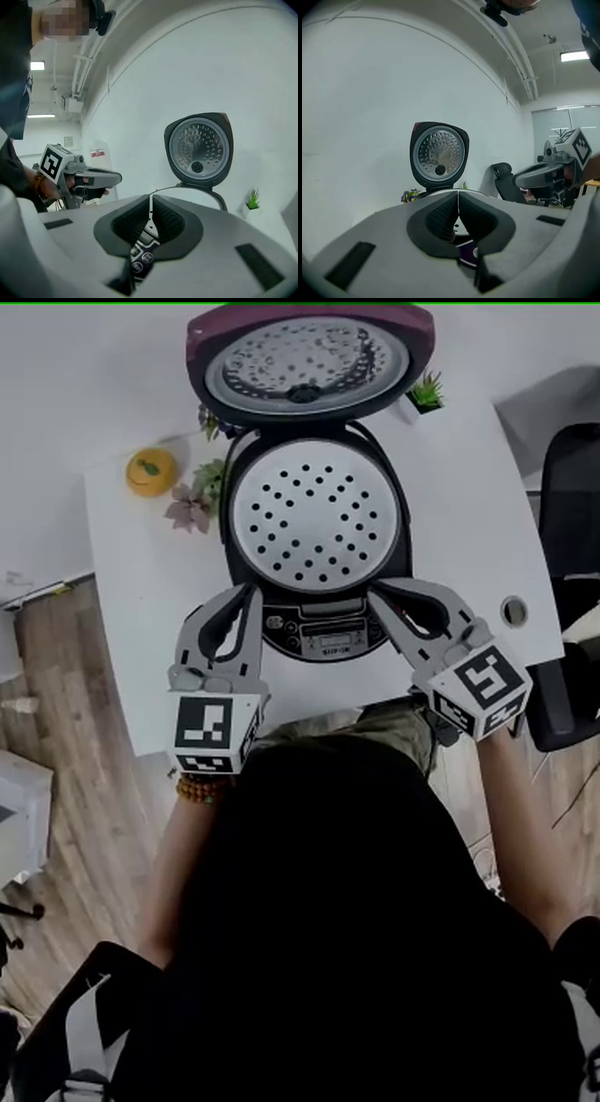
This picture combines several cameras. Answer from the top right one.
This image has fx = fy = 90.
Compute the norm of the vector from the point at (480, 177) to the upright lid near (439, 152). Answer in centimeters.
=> 58.1 cm.
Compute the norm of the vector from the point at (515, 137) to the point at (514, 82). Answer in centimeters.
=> 176.0 cm.
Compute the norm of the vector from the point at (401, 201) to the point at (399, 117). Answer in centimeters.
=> 42.8 cm.
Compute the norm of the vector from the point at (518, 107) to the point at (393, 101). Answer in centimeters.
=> 273.2 cm.
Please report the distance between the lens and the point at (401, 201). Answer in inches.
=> 15.2 in.
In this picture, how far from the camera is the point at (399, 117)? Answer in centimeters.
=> 39.9 cm.
